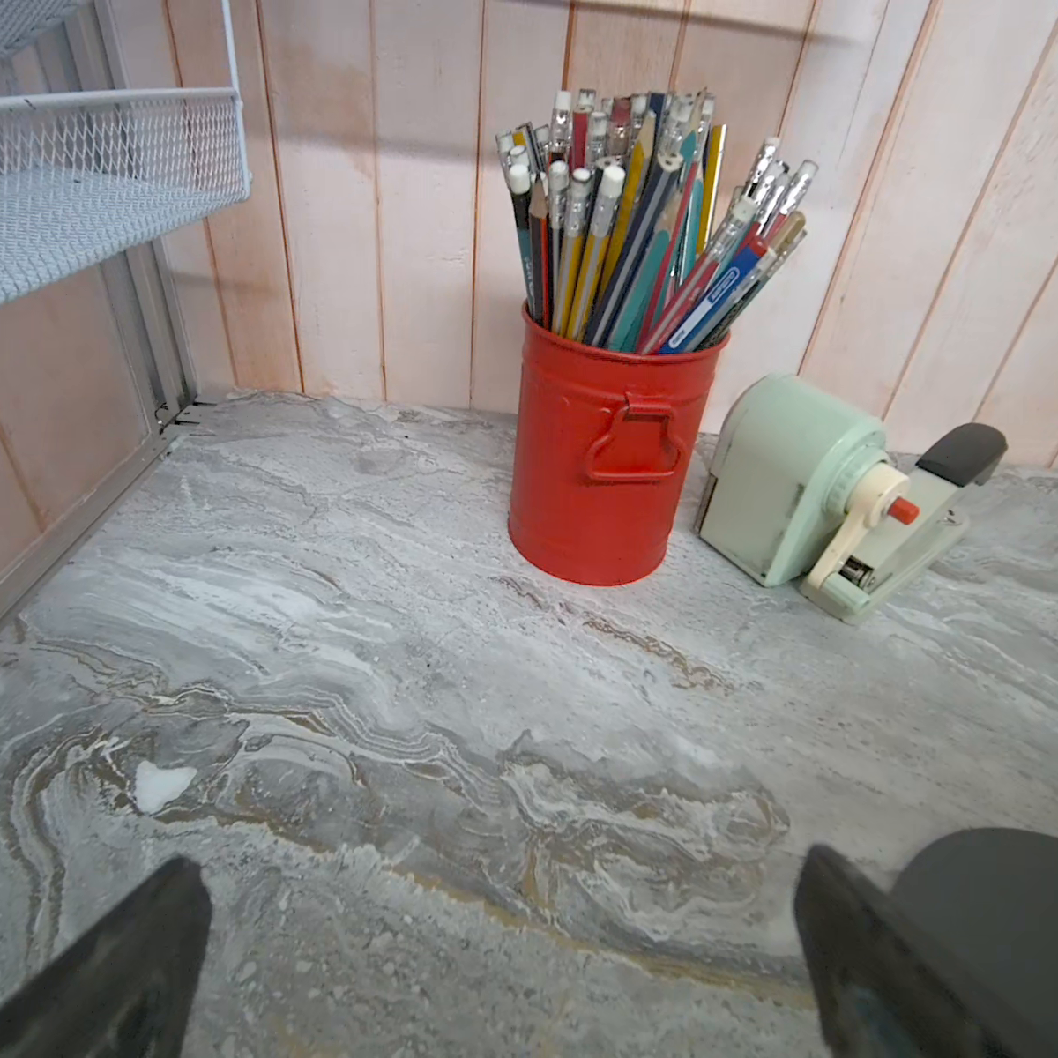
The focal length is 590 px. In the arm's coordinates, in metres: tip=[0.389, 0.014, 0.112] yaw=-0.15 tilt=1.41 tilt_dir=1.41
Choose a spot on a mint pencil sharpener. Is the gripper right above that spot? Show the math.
Mint pencil sharpener: at (797, 478)
Where the gripper would land: below the image
Offset right in the image: about 0.138 m
Offset up in the image: about 0.188 m
Image right, in the arm's axes = (cos(yaw), sin(yaw)) = (cos(-0.15), sin(-0.15)) = (0.989, -0.149)
Image up, in the arm's axes = (-sin(yaw), cos(yaw)) = (0.149, 0.989)
Move = offset right * image right + offset up * image up = 0.138 * (0.989, -0.149) + 0.188 * (0.149, 0.989) = (0.164, 0.165) m
Target = tip + move = (0.389, 0.014) + (0.164, 0.165) = (0.553, 0.179) m
Length of the move = sqrt(0.164^2 + 0.165^2) = 0.233 m
Lined up (within 0.02 m)? 0.233 >= 0.02, so no
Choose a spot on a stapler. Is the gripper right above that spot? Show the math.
Stapler: at (956, 460)
Where the gripper would land: below the image
Offset right in the image: about 0.244 m
Offset up in the image: about 0.229 m
Image right, in the arm's axes = (cos(yaw), sin(yaw)) = (cos(-0.15), sin(-0.15)) = (0.989, -0.149)
Image up, in the arm's axes = (-sin(yaw), cos(yaw)) = (0.149, 0.989)
Move = offset right * image right + offset up * image up = 0.244 * (0.989, -0.149) + 0.229 * (0.149, 0.989) = (0.275, 0.190) m
Target = tip + move = (0.389, 0.014) + (0.275, 0.190) = (0.664, 0.204) m
Length of the move = sqrt(0.275^2 + 0.190^2) = 0.334 m
Lined up (within 0.02 m)? 0.334 >= 0.02, so no
